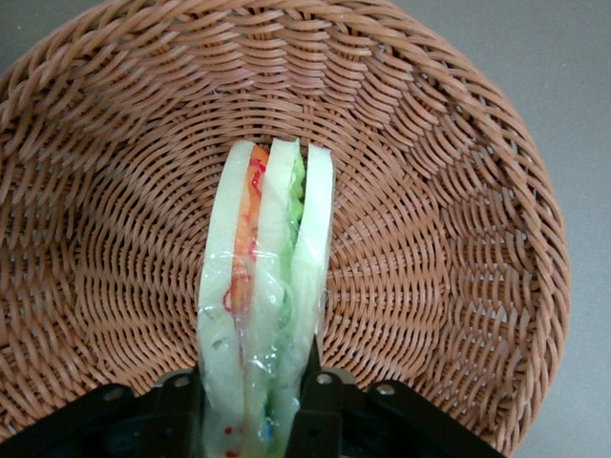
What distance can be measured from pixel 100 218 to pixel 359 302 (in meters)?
0.152

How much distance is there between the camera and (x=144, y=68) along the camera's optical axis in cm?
16.8

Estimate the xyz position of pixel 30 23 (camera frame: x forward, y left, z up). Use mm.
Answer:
(200, 150, 114)

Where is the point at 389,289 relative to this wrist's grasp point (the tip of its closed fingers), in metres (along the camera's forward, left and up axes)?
(0.044, -0.057, 0.021)

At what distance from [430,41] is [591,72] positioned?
0.125 m

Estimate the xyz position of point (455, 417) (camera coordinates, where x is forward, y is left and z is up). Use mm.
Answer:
(199, -80, -99)

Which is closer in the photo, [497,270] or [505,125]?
[505,125]

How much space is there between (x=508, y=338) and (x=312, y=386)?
117 millimetres

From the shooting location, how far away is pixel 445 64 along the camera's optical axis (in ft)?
0.503

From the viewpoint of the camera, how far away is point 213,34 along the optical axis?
0.160 metres

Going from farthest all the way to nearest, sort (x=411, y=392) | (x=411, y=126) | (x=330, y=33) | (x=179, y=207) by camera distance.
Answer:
(x=179, y=207), (x=411, y=126), (x=330, y=33), (x=411, y=392)

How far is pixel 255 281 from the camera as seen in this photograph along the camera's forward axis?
13.1 cm

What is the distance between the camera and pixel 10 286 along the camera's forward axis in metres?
0.189

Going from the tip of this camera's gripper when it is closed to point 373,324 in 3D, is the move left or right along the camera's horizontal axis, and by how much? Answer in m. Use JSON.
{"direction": "right", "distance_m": 0.050}

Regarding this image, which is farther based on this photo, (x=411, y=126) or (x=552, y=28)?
(x=552, y=28)

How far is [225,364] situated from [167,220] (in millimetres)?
107

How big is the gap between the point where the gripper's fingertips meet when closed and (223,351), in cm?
4.5

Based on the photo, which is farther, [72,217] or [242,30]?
[72,217]

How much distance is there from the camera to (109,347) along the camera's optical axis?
21.8cm

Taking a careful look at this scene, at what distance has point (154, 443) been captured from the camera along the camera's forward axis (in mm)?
82

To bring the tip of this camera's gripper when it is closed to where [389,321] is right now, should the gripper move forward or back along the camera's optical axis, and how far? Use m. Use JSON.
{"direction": "forward", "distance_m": 0.048}

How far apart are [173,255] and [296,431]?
0.471 feet

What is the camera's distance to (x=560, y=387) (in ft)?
0.786

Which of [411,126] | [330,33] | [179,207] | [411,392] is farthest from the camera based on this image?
[179,207]

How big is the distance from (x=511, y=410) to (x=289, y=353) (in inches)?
4.79

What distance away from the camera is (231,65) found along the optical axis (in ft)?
0.578

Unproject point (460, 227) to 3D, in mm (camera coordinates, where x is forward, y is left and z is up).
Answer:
(196, -81, 3)
